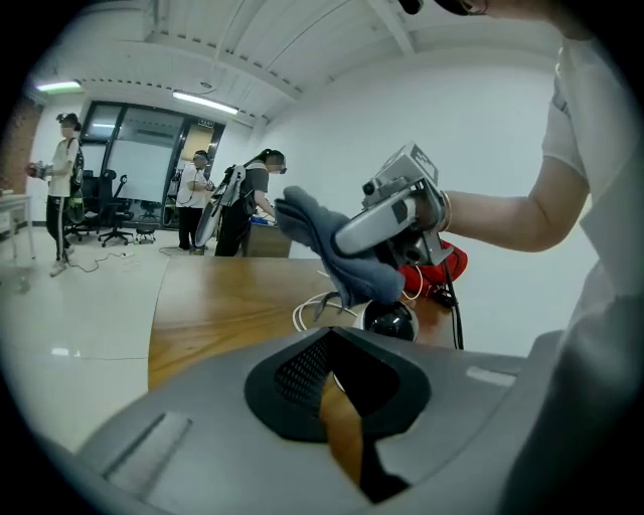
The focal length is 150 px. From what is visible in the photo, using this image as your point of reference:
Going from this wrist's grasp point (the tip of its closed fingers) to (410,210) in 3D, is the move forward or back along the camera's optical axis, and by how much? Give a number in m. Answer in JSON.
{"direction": "forward", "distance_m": 0.045}

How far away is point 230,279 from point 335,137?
61.34 inches

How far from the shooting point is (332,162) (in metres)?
1.268

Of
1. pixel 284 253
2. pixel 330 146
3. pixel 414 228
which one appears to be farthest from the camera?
pixel 284 253

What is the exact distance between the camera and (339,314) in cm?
30.0

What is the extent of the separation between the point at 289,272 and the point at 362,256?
1.137ft

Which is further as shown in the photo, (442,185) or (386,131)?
(386,131)

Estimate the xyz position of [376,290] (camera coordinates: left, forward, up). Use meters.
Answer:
(-0.044, 0.126, -0.030)

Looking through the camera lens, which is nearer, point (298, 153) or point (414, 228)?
point (414, 228)

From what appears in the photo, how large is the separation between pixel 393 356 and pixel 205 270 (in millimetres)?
401

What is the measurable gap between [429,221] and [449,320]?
1.345 ft

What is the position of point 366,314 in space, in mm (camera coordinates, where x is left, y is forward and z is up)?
(-43, 153, -62)

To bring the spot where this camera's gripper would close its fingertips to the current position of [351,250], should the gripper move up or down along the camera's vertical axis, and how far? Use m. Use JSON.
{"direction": "up", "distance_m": 0.058}

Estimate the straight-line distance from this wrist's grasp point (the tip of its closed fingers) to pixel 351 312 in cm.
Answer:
22.4

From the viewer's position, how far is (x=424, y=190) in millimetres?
152

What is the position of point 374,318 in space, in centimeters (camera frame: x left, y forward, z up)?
(-5.0, 14.6, -6.4)

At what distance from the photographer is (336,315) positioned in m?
0.298

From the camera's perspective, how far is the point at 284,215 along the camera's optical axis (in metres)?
0.134

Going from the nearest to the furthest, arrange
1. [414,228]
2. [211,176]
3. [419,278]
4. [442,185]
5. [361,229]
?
[361,229] → [414,228] → [419,278] → [442,185] → [211,176]

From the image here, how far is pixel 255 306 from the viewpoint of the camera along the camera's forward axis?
0.822ft

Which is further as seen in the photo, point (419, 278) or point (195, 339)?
point (419, 278)

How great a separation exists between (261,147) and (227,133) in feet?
3.432

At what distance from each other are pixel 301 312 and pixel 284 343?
0.212 metres

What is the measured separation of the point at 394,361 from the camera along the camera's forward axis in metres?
0.063

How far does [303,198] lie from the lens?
0.127 m

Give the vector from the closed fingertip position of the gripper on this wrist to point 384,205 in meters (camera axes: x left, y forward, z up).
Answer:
(-0.047, 0.022, 0.100)

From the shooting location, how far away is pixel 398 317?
0.137m
